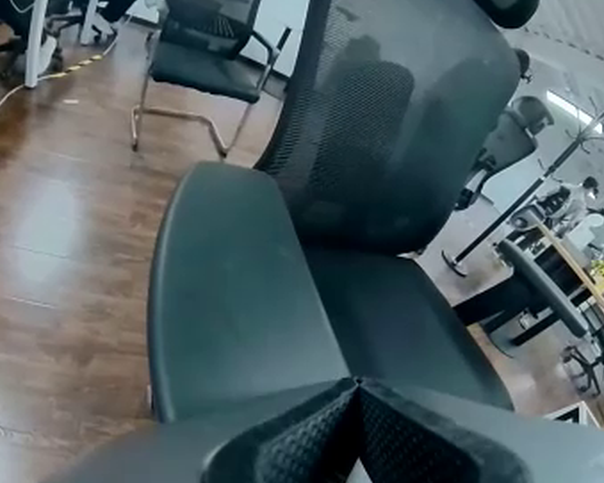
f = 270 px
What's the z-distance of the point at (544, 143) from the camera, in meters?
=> approx. 2.94 m
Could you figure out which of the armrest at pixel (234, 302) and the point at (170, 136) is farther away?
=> the point at (170, 136)
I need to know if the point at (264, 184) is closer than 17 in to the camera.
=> yes
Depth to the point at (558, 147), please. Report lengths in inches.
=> approx. 109 in
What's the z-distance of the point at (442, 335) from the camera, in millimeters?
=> approx. 438 mm
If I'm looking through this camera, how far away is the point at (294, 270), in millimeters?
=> approx. 149 mm
